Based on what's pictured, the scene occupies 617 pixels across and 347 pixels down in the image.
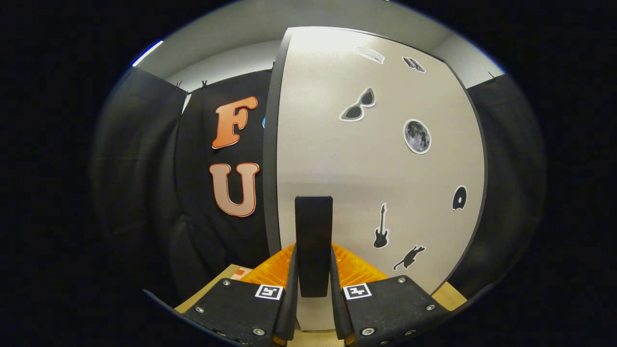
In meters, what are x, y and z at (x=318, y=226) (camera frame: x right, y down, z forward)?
(0.005, 0.042, 0.118)

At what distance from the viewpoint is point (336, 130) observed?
148 mm

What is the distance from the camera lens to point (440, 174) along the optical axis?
0.489 ft

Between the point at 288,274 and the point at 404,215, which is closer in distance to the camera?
the point at 288,274

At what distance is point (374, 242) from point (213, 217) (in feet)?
2.764

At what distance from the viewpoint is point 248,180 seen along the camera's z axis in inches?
26.83

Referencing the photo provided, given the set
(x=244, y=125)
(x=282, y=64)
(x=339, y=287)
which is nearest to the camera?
(x=339, y=287)

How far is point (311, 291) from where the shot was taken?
12.0 centimetres

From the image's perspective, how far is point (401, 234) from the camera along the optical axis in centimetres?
15.5

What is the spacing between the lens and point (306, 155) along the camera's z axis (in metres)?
0.150

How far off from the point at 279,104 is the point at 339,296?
19.2 cm

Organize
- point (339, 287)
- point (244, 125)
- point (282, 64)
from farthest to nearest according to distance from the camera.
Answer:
point (244, 125) > point (282, 64) > point (339, 287)

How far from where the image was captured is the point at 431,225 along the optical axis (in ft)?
0.503

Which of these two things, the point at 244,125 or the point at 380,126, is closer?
the point at 380,126

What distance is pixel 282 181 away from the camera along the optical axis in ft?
0.499

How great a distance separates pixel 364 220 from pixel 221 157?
0.759 meters

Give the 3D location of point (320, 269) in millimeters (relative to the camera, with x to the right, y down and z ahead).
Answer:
(7, 91, 119)

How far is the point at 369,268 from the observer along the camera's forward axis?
0.297 ft

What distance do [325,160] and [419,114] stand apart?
5.40 inches

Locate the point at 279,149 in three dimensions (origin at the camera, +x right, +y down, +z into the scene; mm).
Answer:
(-32, -34, 150)

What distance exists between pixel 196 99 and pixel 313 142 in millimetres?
1086

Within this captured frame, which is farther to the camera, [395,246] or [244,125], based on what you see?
[244,125]

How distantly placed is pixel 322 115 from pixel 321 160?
0.053m
